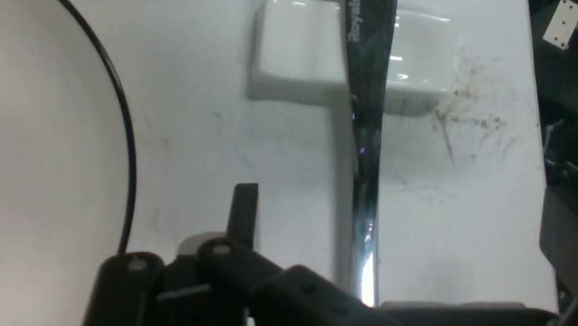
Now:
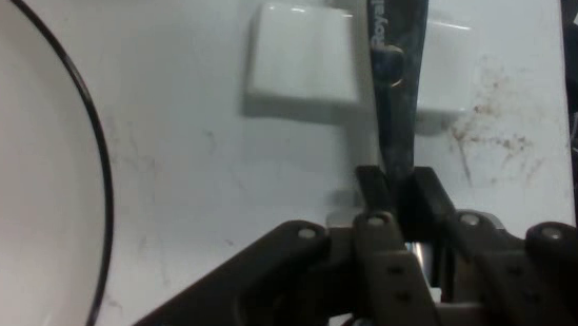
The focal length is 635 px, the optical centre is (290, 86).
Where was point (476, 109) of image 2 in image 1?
[456, 93]
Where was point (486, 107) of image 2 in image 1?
[465, 91]
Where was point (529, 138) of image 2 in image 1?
[503, 119]
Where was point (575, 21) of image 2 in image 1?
[544, 37]
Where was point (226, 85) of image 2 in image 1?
[233, 72]
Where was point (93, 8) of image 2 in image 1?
[113, 3]
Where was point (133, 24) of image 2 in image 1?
[149, 17]
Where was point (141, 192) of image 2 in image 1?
[156, 168]
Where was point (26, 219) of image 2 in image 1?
[51, 192]
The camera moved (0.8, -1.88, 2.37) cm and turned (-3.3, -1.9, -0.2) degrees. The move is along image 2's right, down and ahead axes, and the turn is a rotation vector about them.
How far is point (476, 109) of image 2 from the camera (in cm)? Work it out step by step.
Match in image 1: (456, 93)
Lens distortion: small
With the camera's turn undone = (456, 93) rotated by (3.3, 1.9, 0.2) degrees = (479, 57)
Shift in y = 57 - 109 = -52 px
Pixels from centre = 57 - 86 = -29 px
Depth = (focal length * move down - pixels from centre * move ahead) / shift = (635 * (-1.88) - (-29) * 2.37) / (-52) = (-1193.8 - (-68.73)) / (-52) = -1125.07 / (-52) = 21.6 cm
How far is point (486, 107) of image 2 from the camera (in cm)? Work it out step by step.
Match in image 1: (465, 91)
Lens distortion: small
With the camera's turn undone = (465, 91) rotated by (3.3, 1.9, 0.2) degrees = (488, 55)
Shift in y = 55 - 107 = -52 px
Pixels from centre = 55 - 86 = -31 px
Depth = (focal length * move down - pixels from centre * move ahead) / shift = (635 * (-1.88) - (-31) * 2.37) / (-52) = (-1193.8 - (-73.47)) / (-52) = -1120.33 / (-52) = 21.5 cm
